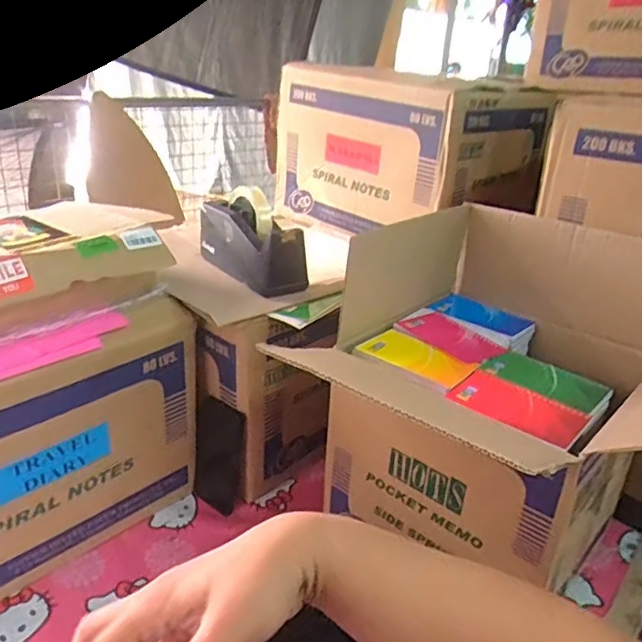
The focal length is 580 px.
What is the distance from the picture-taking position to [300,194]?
3.729 feet

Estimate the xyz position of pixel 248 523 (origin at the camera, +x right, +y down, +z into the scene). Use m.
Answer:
(-0.104, 0.289, 0.827)

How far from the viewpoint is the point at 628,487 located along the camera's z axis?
0.849m

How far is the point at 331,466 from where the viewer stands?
2.537ft

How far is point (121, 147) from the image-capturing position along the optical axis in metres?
1.789

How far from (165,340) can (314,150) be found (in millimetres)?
518

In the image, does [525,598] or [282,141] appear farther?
[282,141]

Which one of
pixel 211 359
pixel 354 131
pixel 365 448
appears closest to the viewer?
pixel 365 448

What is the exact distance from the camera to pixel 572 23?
104.6 centimetres

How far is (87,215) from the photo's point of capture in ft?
2.492

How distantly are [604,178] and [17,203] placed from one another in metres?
1.608

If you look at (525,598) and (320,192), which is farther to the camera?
(320,192)

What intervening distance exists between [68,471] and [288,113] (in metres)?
0.739

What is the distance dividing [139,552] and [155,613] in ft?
1.735

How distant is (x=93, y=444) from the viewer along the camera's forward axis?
70.4cm

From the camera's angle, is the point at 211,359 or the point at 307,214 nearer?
the point at 211,359

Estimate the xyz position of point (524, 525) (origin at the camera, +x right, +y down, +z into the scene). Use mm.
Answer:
(207, 208, 588)

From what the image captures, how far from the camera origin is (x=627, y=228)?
2.663 ft

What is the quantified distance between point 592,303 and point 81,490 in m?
0.685

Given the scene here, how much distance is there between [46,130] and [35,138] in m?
0.040

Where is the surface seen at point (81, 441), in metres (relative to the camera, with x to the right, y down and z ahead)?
(-0.286, 0.144, 0.690)

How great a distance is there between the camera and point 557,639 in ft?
1.042

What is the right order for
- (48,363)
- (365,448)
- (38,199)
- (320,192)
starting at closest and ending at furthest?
(48,363)
(365,448)
(320,192)
(38,199)
